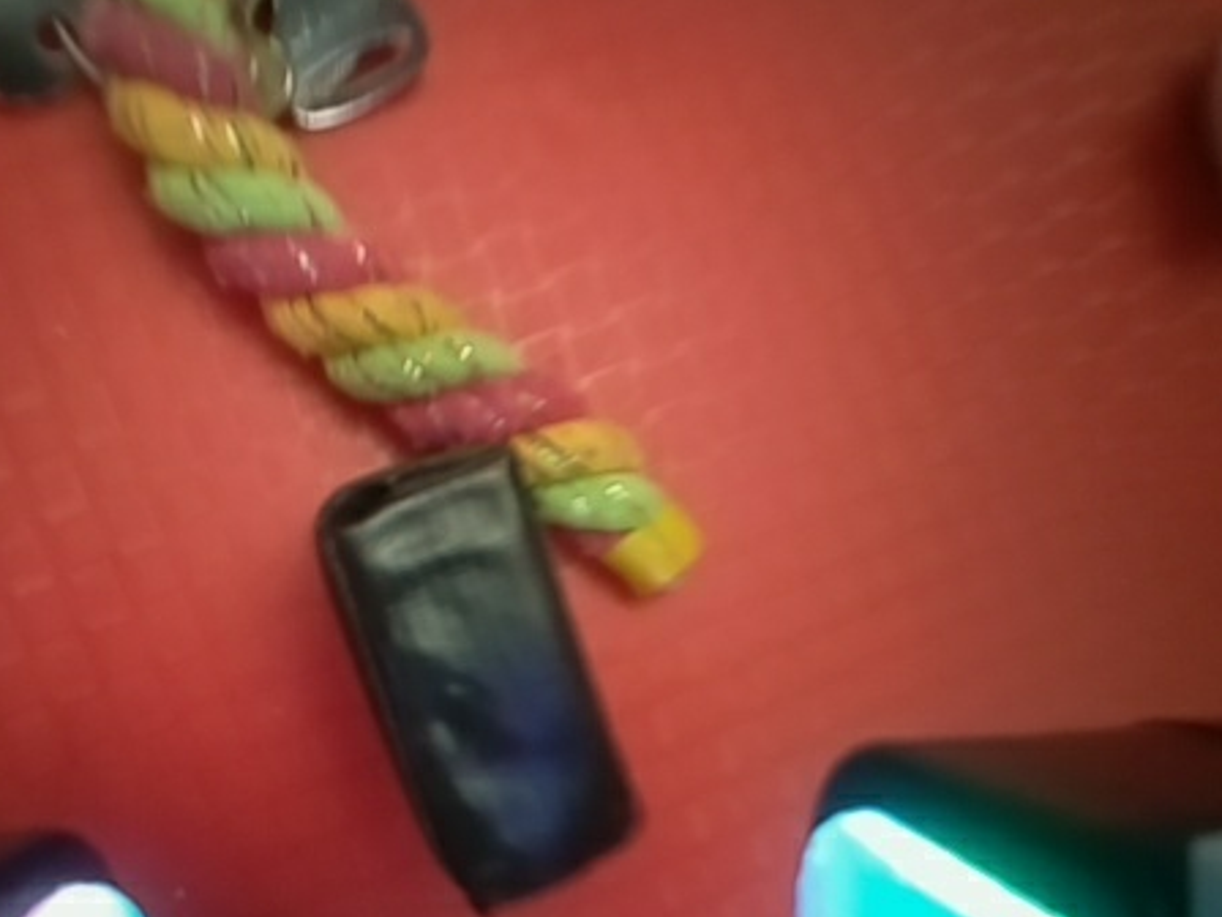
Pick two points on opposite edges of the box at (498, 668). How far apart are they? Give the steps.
Physical size ≈ 2.4 cm
Edges: (376, 713), (576, 641)
Size in pixels = √((576 - 376)² + (713 - 641)²) = 213 px
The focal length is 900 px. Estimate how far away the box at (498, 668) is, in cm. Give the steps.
Depth = focal length × physical size / size in pixels = 900 × 2.4 / 213 = 10.1 cm
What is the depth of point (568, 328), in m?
0.137
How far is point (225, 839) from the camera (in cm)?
12.7
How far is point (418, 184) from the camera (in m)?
0.134
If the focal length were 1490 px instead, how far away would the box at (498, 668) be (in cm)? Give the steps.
Depth = focal length × physical size / size in pixels = 1490 × 2.4 / 213 = 16.8 cm
